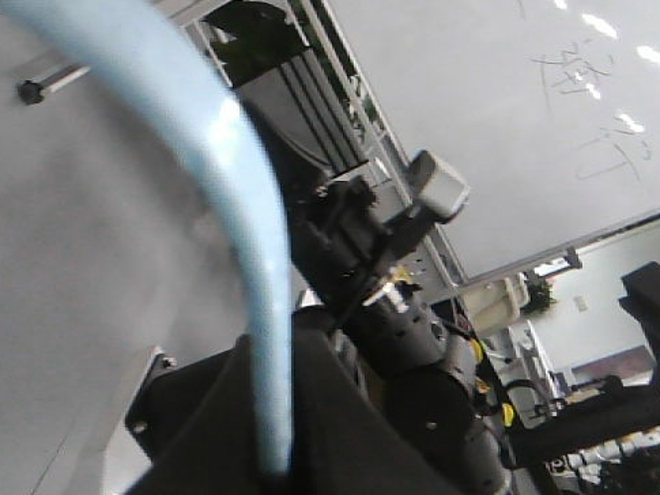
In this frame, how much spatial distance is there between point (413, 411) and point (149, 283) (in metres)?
1.648

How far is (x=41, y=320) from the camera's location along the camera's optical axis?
1.506m

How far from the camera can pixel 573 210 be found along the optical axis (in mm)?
2137

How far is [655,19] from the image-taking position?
1.864 m

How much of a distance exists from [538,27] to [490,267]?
0.755 m

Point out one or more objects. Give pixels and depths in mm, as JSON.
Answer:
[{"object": "whiteboard", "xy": [512, 60], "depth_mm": 1925}]

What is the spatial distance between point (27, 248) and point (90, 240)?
249mm

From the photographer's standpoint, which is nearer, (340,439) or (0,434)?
(340,439)

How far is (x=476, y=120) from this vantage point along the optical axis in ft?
6.577

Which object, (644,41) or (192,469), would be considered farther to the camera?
(644,41)

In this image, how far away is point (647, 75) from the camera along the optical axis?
193.7cm

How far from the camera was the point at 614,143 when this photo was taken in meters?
2.033

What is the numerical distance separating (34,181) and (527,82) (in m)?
1.378

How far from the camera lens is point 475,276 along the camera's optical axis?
224.3cm

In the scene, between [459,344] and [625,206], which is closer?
[459,344]

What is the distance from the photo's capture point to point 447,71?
6.355 feet

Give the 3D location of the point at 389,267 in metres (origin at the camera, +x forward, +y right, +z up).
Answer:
(0.437, 0.038, -0.013)

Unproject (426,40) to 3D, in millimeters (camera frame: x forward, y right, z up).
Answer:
(1897, 271, 585)
